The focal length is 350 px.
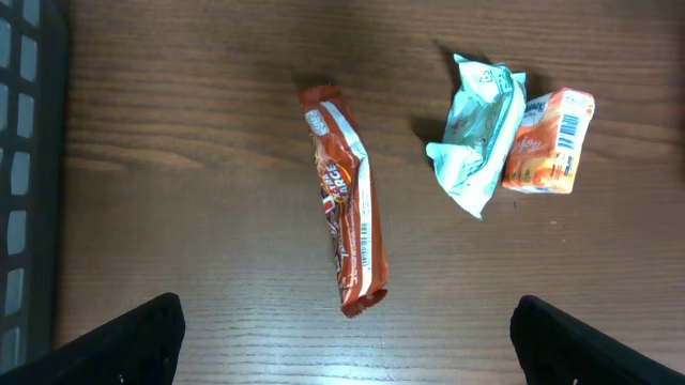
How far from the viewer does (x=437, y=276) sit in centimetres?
28.8

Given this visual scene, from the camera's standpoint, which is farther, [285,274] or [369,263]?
[285,274]

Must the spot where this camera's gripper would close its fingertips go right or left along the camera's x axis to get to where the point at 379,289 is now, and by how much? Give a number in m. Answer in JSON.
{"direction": "right", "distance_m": 0.027}

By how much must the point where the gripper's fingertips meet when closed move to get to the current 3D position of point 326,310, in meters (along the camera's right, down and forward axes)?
(-0.014, 0.061, 0.183)

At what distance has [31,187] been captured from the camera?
0.724 ft

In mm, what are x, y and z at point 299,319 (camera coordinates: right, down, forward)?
(-37, 100, 276)

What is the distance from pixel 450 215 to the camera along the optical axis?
0.290 meters

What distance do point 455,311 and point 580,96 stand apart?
0.620 feet

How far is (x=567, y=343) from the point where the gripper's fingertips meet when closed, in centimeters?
5.3

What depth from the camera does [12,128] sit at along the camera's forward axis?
20.1 centimetres

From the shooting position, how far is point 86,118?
26.6cm

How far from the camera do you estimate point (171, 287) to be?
0.268 metres

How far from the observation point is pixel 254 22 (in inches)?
11.02

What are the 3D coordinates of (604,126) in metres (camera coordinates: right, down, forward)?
(0.230, -0.059, 0.306)

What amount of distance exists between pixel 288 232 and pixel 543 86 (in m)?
0.253

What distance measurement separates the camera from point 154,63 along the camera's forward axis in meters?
0.272

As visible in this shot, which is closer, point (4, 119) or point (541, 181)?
point (4, 119)

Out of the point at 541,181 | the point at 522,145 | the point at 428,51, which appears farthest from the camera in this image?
the point at 428,51

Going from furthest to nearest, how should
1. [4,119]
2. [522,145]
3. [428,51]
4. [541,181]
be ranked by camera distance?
[428,51], [522,145], [541,181], [4,119]

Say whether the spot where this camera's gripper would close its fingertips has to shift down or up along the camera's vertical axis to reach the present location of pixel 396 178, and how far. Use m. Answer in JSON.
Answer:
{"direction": "up", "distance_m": 0.046}

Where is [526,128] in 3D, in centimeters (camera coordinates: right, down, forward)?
(14.1, -5.0, 26.9)

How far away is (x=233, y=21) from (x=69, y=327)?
10.58 inches

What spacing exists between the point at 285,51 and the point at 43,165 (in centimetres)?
19.0

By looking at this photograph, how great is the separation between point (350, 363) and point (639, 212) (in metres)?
0.286

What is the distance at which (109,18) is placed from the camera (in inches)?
10.62

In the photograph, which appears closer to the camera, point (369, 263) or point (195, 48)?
point (369, 263)

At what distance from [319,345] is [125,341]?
0.222 metres
